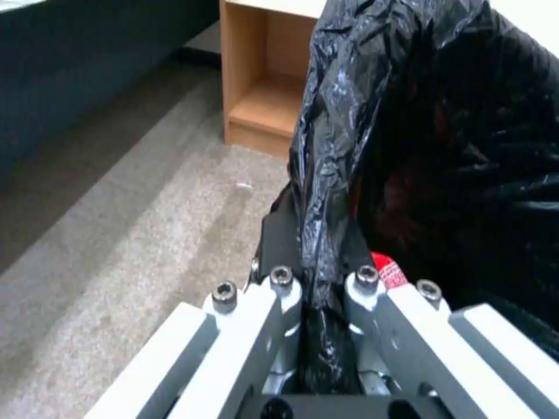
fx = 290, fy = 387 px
The actual distance between pixel (239,82) and pixel (225,187) is close to 24.1 cm.
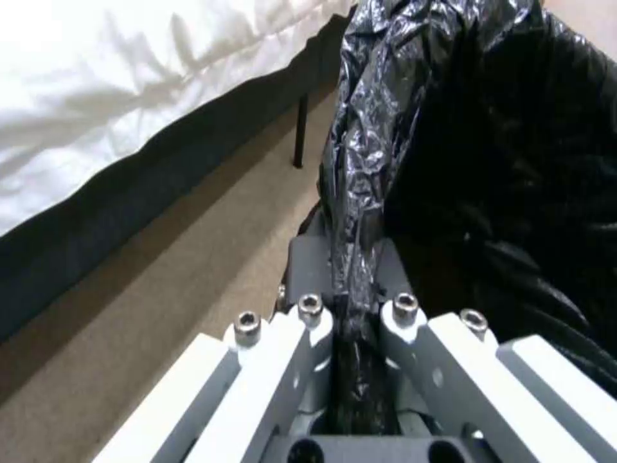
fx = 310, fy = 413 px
The actual distance between the black bag at (360,212) and pixel (563,315) is close to 17.0 cm.
